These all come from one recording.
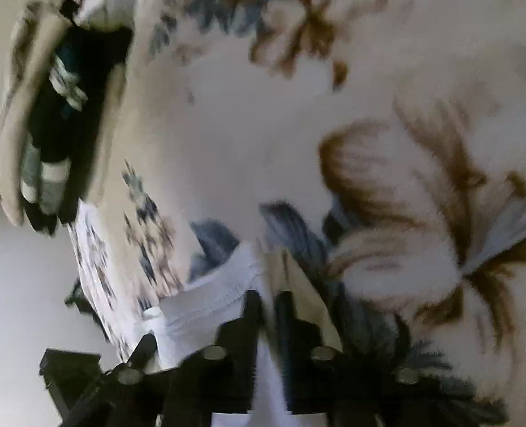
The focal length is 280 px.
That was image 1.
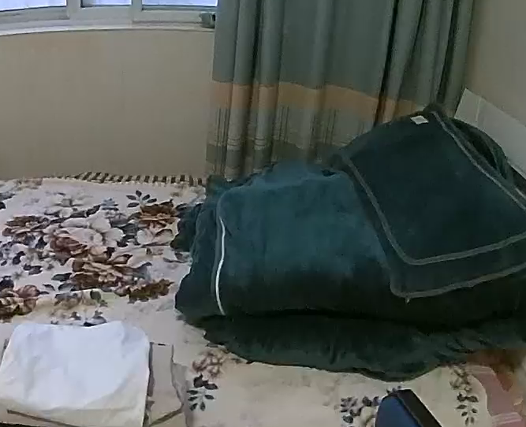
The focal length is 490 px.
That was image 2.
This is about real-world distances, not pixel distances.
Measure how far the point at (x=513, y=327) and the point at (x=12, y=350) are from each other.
~944 millimeters

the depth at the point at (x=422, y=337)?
The camera is 936 millimeters from the point at (x=422, y=337).

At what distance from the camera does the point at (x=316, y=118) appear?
Its depth is about 1701 millimeters.

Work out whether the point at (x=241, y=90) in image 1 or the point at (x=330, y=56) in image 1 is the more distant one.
The farther one is the point at (x=241, y=90) in image 1.

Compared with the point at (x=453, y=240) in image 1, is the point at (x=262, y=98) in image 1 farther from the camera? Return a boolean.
true

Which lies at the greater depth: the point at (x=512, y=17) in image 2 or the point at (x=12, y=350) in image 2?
The more distant is the point at (x=512, y=17) in image 2.

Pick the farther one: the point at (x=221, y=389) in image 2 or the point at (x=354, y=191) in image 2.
I'd go with the point at (x=354, y=191) in image 2.

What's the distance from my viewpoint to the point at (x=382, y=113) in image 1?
Close to 92 millimeters.

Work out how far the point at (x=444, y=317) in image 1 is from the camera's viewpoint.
The depth is 82 millimeters.

